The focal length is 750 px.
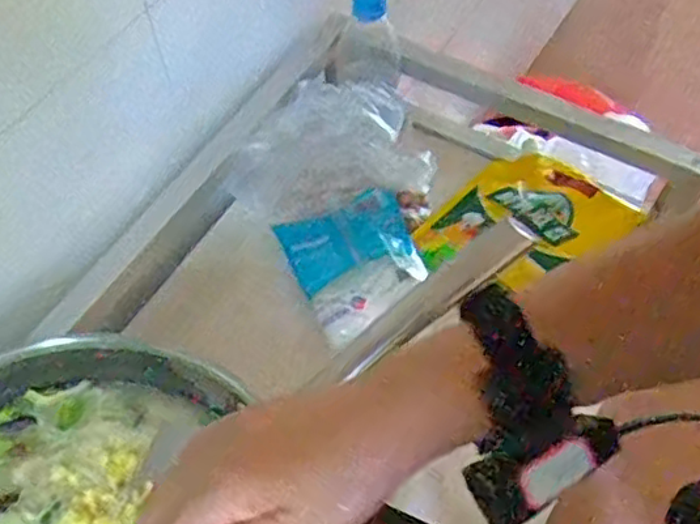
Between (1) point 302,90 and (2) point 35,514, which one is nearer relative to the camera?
(2) point 35,514

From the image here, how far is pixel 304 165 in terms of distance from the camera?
0.694 metres

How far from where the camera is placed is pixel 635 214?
71.4 centimetres

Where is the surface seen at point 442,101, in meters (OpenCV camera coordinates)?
(0.093, -0.162, 0.749)

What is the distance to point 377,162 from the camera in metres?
0.697

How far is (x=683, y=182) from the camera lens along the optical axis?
2.198 feet

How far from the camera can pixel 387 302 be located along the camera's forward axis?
26.27 inches

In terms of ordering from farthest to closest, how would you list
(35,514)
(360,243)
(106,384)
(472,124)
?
(472,124) > (360,243) > (106,384) > (35,514)

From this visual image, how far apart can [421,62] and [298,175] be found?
0.168m

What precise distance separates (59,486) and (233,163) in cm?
32.4

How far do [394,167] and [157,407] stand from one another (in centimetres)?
31.2

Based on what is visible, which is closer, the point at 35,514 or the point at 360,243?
the point at 35,514

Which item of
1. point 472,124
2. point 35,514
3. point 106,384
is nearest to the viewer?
point 35,514

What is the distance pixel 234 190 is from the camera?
70.3cm

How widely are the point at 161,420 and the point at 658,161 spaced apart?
0.473 metres

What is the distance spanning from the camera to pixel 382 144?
684 mm

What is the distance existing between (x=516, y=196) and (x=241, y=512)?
482 millimetres

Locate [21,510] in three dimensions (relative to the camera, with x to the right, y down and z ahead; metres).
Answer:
(-0.214, 0.162, 0.487)

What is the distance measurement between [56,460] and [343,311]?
26.7cm

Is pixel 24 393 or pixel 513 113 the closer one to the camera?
pixel 24 393

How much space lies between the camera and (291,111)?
68.7 cm

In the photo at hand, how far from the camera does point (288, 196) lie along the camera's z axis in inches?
27.72

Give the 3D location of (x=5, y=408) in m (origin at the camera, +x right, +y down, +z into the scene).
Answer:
(-0.241, 0.103, 0.523)
